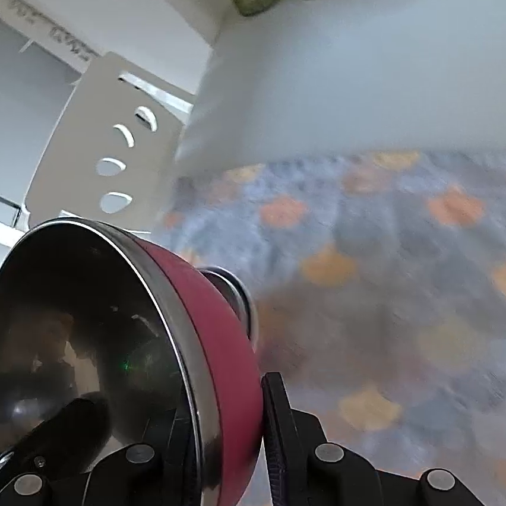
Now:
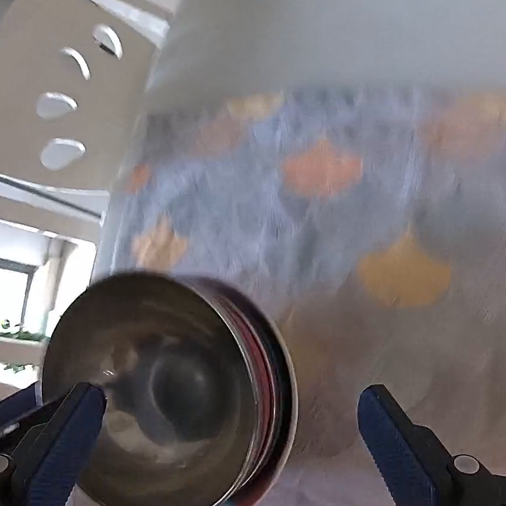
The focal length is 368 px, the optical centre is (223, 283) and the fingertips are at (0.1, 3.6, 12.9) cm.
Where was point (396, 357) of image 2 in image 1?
[323, 315]
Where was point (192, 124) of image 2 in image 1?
[207, 183]
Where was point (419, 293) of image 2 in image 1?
[337, 278]
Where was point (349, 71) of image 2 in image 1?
[309, 145]
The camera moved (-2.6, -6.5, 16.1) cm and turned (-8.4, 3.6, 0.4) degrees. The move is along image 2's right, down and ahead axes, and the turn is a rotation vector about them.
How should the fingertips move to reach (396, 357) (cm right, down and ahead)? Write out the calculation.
Same point in image 1: (323, 315)
Lens distortion: too large to triangulate
Depth ≈ 20.6 cm
Right of the camera ≈ 10.7 cm
Down from the camera ≈ 4.5 cm
From the fingertips = (right, down, depth) − fingertips = (10.7, 4.5, 20.6) − (0.1, 3.6, 12.9) = (10.6, 0.9, 7.7) cm
Would closing now pinch that exact spot? no
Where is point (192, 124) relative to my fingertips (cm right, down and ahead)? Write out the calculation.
Same point in image 1: (207, 183)
Lens distortion: too large to triangulate
Depth ≈ 30.6 cm
Right of the camera ≈ -2.7 cm
Down from the camera ≈ -14.2 cm
From the fingertips = (right, down, depth) − fingertips = (-2.7, -14.2, 30.6) − (0.1, 3.6, 12.9) = (-2.8, -17.8, 17.7) cm
Would closing now pinch that exact spot? no
